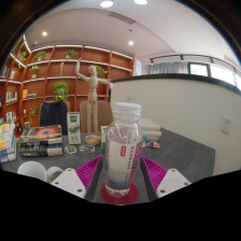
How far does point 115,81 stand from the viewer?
1234mm

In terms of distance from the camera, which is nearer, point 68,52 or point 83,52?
point 68,52

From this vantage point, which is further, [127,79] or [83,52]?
[83,52]

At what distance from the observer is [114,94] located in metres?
1.282

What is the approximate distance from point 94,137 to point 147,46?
9.066 ft

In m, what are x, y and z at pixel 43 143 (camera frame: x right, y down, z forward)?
(-0.292, 0.089, 0.252)

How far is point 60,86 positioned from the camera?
1744mm

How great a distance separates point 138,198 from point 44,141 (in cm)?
35.5

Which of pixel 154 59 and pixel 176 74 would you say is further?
pixel 154 59

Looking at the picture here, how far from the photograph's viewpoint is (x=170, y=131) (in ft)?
2.020

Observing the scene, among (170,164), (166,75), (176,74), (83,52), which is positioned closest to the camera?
(170,164)

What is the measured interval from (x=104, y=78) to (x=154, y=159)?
8.003 ft

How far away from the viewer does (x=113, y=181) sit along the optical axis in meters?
0.130

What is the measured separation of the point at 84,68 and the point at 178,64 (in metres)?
2.551

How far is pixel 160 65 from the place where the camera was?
2.386 metres

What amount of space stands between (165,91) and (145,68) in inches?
111.11

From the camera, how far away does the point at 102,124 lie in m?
1.068

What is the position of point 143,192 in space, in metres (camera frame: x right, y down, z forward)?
(0.055, 0.176, 0.173)

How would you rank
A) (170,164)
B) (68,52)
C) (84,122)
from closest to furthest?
1. (170,164)
2. (84,122)
3. (68,52)

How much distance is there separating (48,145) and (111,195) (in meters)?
0.277

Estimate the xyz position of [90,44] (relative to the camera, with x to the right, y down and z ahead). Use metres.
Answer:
(-0.836, -2.085, 1.847)

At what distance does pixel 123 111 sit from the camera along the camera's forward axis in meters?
0.109

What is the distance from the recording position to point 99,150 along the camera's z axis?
34.8 cm
